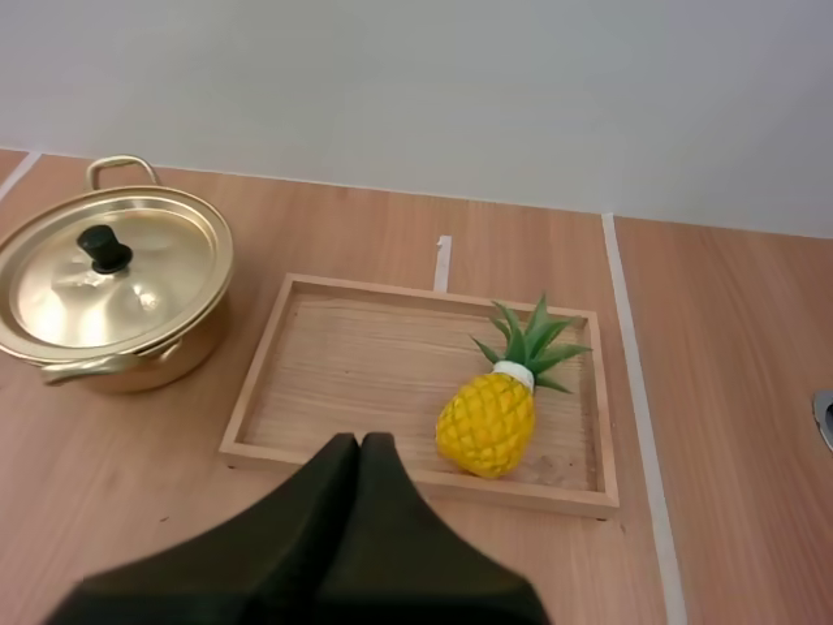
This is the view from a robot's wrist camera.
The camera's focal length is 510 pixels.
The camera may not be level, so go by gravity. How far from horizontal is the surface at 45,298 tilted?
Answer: approximately 9 degrees
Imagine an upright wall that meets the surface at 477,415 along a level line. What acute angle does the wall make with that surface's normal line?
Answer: approximately 15 degrees
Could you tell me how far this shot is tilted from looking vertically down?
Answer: approximately 37 degrees
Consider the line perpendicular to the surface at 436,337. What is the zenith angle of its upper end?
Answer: approximately 1 degree
